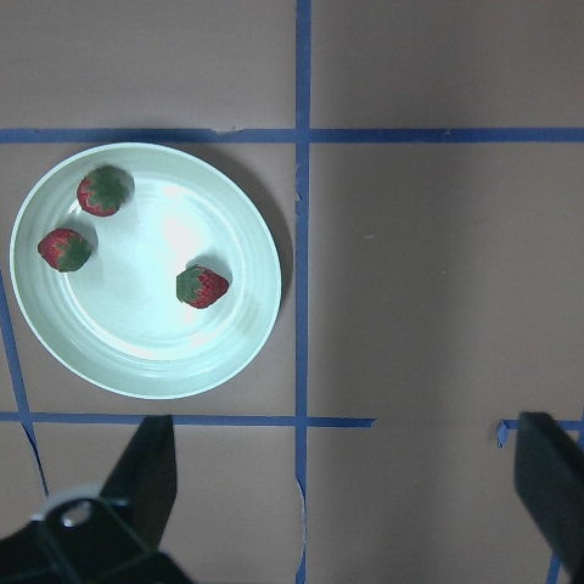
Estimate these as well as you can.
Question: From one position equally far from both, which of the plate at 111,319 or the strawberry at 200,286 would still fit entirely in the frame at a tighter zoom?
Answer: the strawberry

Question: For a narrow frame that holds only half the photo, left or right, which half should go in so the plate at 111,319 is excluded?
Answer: right

